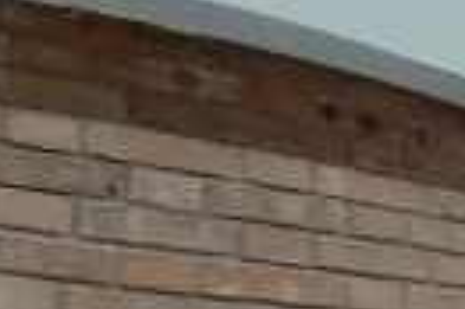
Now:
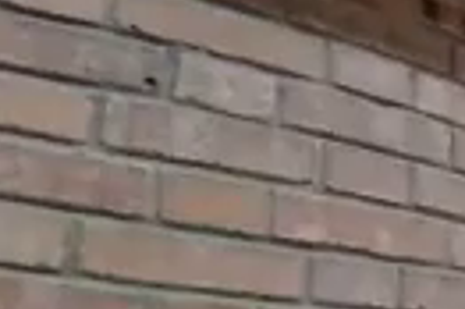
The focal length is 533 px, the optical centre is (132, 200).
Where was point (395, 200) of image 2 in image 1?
[300, 263]
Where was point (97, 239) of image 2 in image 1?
[77, 299]
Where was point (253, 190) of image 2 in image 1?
[186, 261]
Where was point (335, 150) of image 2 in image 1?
[249, 229]
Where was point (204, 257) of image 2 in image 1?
out of view
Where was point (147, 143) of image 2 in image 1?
[109, 233]
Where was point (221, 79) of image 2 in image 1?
[161, 185]
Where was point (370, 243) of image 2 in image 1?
[279, 295]
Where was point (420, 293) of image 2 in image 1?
out of view
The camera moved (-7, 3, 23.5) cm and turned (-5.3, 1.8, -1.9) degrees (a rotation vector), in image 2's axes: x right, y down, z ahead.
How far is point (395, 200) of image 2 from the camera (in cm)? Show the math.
Same point in image 1: (300, 263)
Lens distortion: too large to triangulate
Depth ≈ 56.2 cm
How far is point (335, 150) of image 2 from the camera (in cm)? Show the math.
Same point in image 1: (249, 229)
Lens distortion: too large to triangulate
Depth ≈ 54.6 cm
